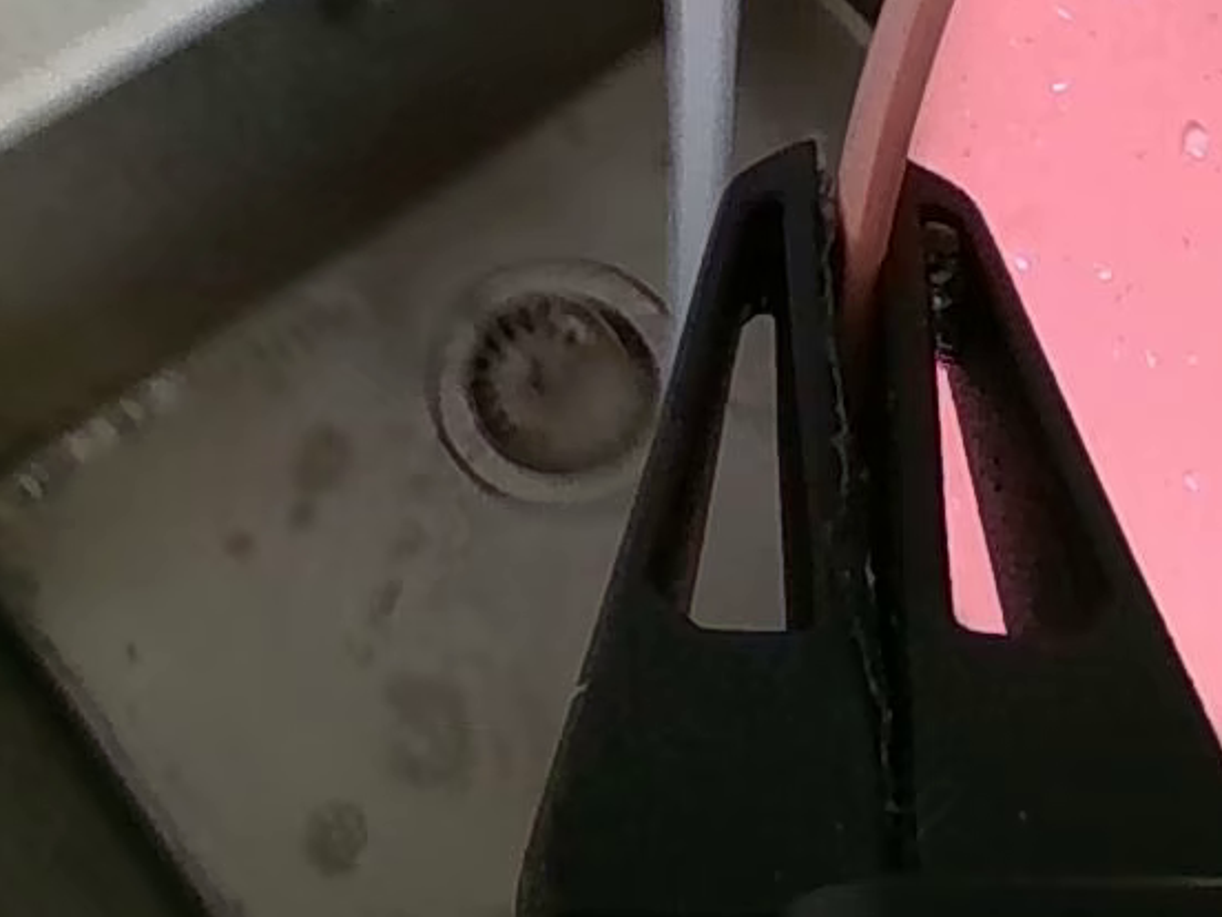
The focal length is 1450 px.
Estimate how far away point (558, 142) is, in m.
0.695
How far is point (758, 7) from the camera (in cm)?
74.5
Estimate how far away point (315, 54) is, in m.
0.527
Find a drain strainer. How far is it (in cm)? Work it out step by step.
Location: (543, 390)
Edge pixels: (526, 499), (569, 262)
Apparent size = sqrt((569 - 526)**2 + (499 - 262)**2) = 241 px
Physical size ~ 11.1 cm
Depth = focal length * physical size / apparent size = 1450 * 11.1 / 241 = 66.8 cm
